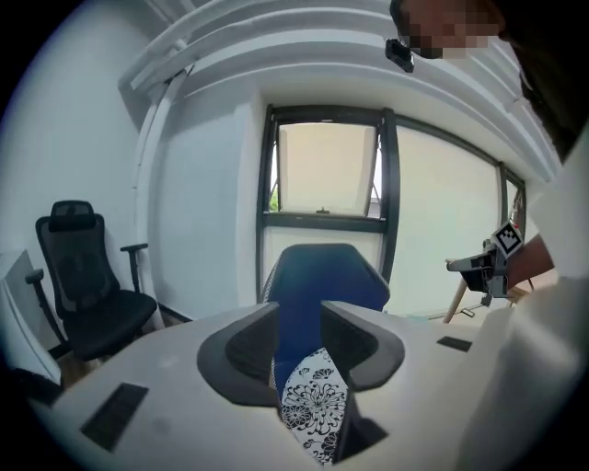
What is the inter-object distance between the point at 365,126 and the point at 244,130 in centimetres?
84.8

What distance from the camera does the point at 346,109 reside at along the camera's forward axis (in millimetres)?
749

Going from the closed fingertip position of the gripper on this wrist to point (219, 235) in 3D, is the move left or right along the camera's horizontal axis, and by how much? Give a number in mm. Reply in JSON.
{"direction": "left", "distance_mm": 420}

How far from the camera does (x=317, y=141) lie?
95.4 cm

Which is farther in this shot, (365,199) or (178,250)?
(365,199)

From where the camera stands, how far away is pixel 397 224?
79.1 centimetres

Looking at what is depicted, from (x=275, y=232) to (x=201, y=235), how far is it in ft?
1.565

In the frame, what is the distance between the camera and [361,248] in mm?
906

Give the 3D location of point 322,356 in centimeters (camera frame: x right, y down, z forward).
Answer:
(8.3, 38.1, 34.5)

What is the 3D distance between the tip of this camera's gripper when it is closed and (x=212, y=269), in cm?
81.4

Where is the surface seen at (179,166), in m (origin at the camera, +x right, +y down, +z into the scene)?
(-0.754, -0.445, 0.693)

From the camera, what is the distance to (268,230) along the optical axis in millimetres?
963

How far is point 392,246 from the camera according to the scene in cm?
80.4

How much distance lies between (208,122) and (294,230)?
908 millimetres

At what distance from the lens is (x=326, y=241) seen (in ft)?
3.053

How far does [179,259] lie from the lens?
2.510 ft

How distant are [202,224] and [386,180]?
1.181m

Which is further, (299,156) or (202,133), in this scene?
(299,156)

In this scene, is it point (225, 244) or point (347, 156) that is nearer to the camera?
point (225, 244)

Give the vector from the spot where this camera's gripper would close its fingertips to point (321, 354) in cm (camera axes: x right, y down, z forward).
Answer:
(7.3, 32.4, 24.0)

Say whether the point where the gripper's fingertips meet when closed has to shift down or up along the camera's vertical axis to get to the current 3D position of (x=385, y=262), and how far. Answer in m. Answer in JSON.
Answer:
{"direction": "down", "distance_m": 0.135}

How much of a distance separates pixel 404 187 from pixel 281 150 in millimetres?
979

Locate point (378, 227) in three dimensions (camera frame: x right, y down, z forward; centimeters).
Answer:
(54.1, -4.3, 82.8)

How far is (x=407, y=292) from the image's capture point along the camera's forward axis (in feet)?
2.903

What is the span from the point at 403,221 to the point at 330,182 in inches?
24.37
